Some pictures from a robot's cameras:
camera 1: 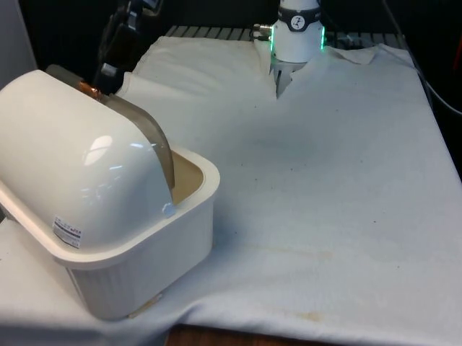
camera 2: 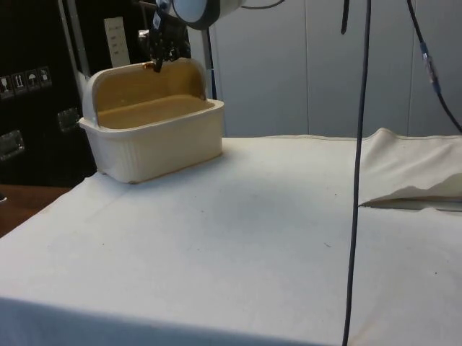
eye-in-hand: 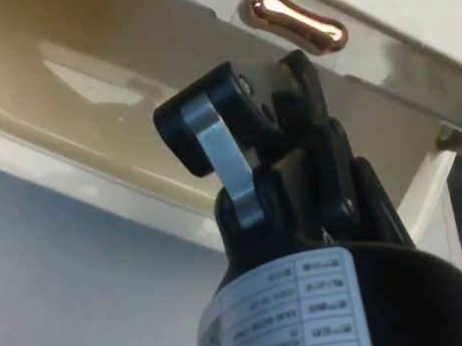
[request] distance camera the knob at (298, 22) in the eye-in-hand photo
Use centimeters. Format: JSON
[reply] {"value_cm": 25.4}
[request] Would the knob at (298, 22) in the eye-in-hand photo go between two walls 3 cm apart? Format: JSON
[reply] {"value": true}
